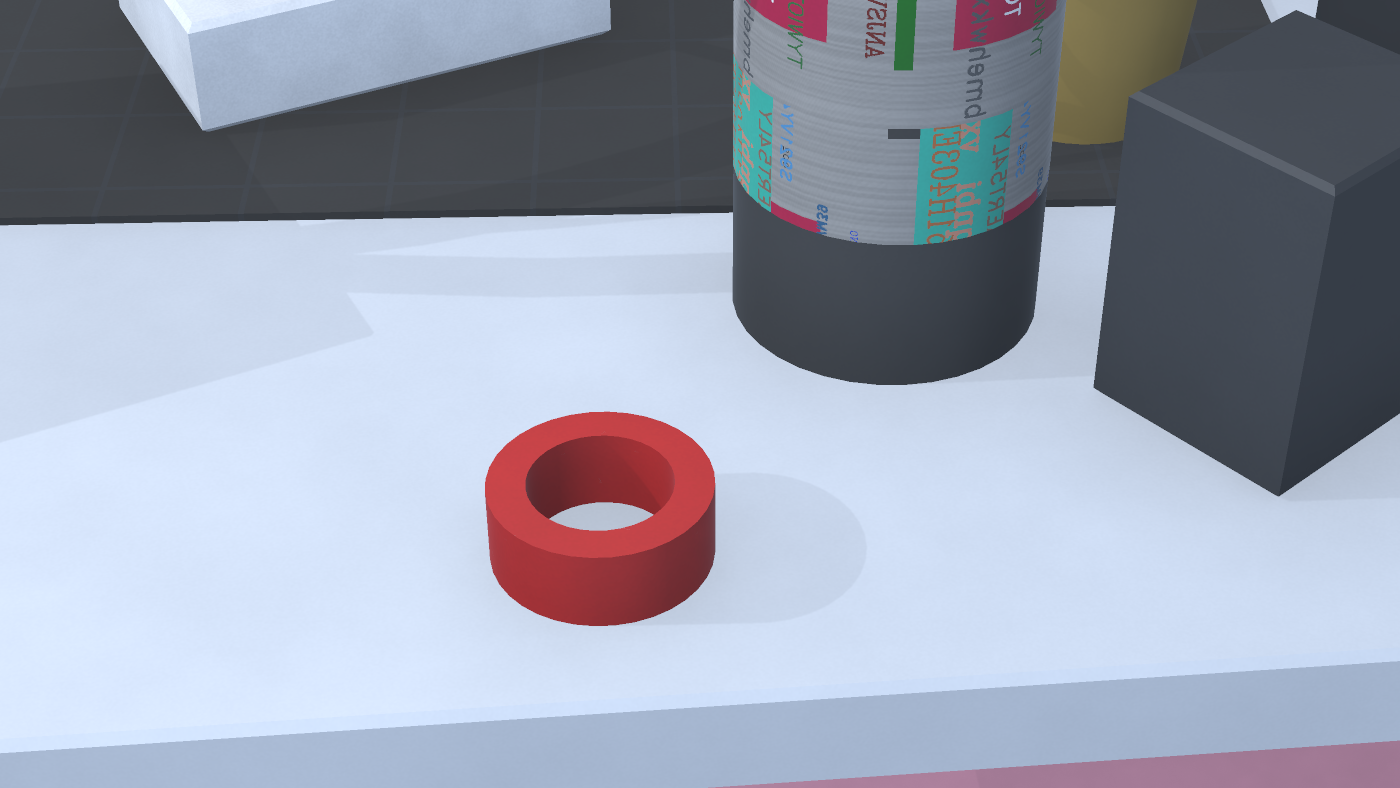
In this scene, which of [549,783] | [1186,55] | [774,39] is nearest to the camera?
[549,783]

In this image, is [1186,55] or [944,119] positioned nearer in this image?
[944,119]

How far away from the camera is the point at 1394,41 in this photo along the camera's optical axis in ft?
2.07

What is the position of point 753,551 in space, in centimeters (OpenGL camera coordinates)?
(1.2, -3.4, -51.3)

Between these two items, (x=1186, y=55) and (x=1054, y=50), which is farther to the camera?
(x=1186, y=55)

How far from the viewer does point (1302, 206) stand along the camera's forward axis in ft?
1.59

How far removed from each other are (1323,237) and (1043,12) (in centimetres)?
8.1

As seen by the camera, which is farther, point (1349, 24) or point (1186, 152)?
point (1349, 24)

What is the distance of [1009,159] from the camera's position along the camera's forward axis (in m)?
0.53

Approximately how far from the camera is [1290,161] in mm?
485

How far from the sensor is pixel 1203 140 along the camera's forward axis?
49.8cm

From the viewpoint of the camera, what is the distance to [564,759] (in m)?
0.48

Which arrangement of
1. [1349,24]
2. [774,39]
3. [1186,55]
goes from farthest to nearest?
[1186,55] > [1349,24] > [774,39]

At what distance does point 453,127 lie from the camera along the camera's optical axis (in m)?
0.65

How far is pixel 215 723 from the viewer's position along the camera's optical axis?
472 mm

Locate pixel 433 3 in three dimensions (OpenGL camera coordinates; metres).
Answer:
(-0.075, 0.109, -0.660)

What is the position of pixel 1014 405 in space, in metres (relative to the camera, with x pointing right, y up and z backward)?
(0.074, -0.003, -0.554)

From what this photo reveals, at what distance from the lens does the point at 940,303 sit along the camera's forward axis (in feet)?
1.80

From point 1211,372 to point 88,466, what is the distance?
255 mm

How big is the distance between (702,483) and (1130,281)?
0.11 metres

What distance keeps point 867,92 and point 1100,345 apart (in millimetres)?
86

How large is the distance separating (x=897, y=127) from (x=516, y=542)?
0.12m

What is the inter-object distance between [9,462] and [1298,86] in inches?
11.84
